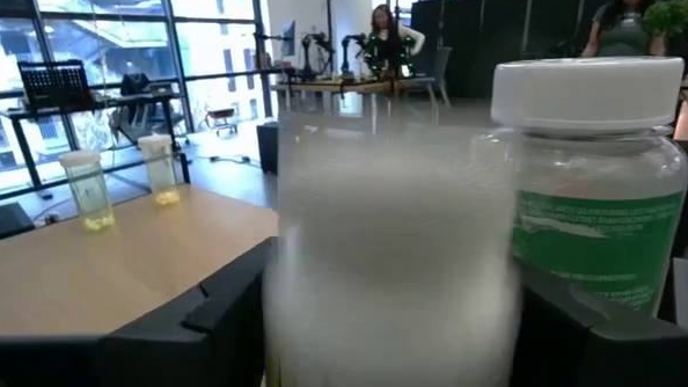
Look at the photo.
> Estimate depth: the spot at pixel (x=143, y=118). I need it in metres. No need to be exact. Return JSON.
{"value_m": 4.3}
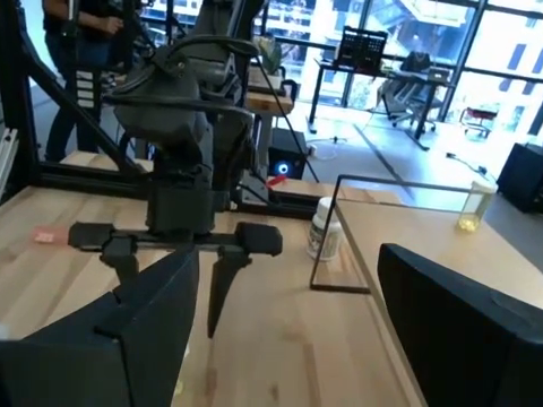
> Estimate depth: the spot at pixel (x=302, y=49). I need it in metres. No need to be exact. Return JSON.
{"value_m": 4.2}
